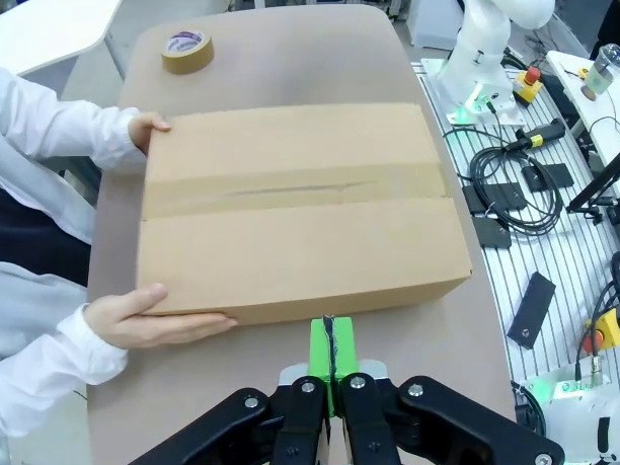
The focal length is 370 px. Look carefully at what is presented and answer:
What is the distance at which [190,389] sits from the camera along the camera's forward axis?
43.0 centimetres

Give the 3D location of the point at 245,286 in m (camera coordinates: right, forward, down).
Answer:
(-0.067, 0.377, 0.056)

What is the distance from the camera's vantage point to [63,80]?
1.891 metres

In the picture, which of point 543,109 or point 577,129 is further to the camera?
point 577,129

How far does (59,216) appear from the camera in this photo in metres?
0.509

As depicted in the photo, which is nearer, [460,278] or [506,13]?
[460,278]

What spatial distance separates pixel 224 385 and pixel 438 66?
0.897 metres

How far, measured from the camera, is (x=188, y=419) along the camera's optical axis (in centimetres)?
41.3

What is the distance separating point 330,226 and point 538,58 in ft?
8.584

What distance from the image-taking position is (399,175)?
439mm

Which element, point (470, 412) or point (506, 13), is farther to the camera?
point (506, 13)

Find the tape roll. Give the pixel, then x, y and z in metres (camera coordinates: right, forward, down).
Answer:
[186,51], at (-0.237, 0.624, -0.351)

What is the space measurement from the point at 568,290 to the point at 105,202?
2.993 ft

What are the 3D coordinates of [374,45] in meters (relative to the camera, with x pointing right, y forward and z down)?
(0.138, 0.705, -0.399)

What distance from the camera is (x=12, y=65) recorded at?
742 millimetres

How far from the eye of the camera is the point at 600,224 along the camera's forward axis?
0.708 m

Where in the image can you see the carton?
(292, 209)

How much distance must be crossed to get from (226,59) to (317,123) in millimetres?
357

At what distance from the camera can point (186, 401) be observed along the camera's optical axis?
1.387 feet
